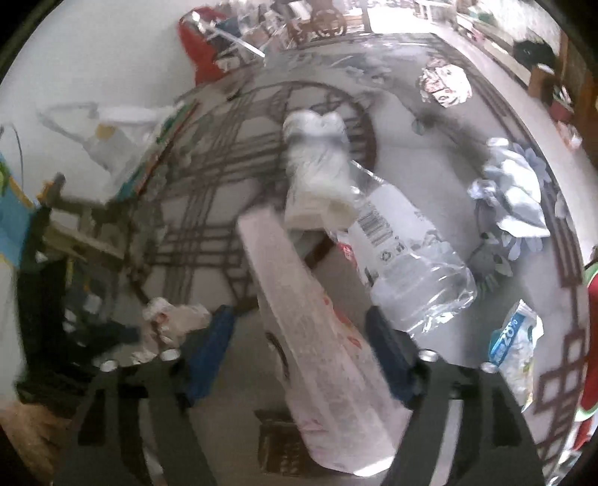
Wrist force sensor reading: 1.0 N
(1) what depth is the point at (267, 158) at
Use inches.
Solution: 10.3
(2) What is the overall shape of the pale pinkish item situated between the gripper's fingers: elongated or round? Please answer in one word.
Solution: Elongated
(3) How far away does the point at (345, 56) sit from the point where this was shot in inches?
Solution: 12.7
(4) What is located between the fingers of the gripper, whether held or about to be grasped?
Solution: A long, pale pinkish wrapper or package
(5) Depth of the shiny wrapper near (445, 84) from the viewer in inches?
Solution: 6.7
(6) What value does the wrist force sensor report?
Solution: 1.0 N
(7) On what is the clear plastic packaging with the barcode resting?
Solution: On the patterned tabletop
